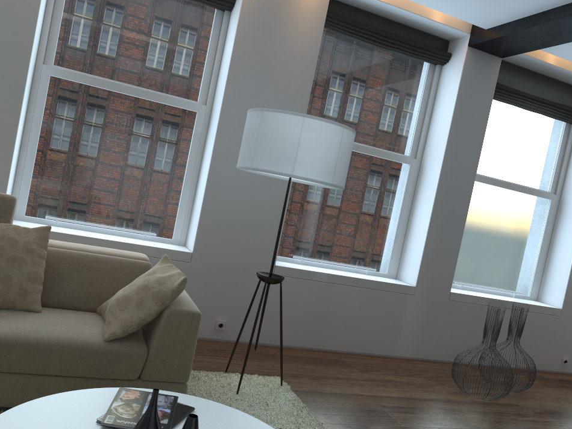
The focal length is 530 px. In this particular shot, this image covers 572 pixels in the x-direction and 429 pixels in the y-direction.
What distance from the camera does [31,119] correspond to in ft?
12.9

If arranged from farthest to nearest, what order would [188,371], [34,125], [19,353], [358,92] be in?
[358,92] → [34,125] → [188,371] → [19,353]

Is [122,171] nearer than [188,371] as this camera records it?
No

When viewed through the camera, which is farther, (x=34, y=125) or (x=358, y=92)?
(x=358, y=92)

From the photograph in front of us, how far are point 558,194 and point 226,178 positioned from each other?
3.79 m

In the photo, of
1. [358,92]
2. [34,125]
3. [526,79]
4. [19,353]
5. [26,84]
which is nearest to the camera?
[19,353]

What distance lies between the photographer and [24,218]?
399cm

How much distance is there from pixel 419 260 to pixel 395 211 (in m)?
0.53

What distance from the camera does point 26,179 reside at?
397 cm

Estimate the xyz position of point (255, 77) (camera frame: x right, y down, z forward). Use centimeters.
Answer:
(-24, -107, 417)

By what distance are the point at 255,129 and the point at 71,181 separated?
5.75ft

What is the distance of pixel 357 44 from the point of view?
4.85 metres

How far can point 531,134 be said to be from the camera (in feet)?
18.6

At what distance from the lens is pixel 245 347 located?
4252mm

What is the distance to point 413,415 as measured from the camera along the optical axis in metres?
3.53

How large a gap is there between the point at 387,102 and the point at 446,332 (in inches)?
88.3

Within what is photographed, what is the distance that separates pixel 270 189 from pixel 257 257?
0.56 meters

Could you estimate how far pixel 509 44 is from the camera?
4.58m

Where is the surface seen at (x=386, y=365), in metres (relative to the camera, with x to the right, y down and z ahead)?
(0.86, 1.29, 4.58)

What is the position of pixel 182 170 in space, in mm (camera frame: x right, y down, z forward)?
(-850, -358, 4373)

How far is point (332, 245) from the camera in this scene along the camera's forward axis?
4930mm

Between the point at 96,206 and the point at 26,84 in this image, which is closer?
the point at 26,84

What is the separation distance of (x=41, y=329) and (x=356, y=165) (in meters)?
3.17
